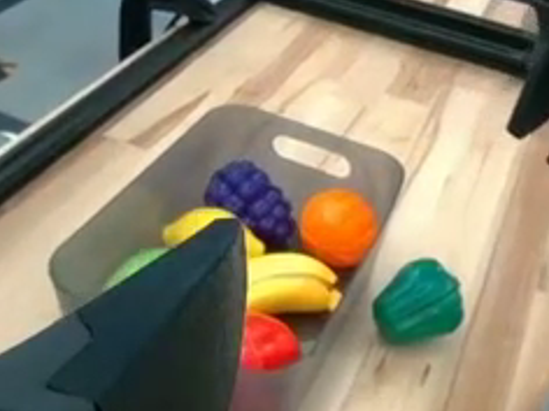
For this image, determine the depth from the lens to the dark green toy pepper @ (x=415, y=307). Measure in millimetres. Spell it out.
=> Four hundred forty-seven millimetres
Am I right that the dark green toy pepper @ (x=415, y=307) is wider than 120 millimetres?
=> No
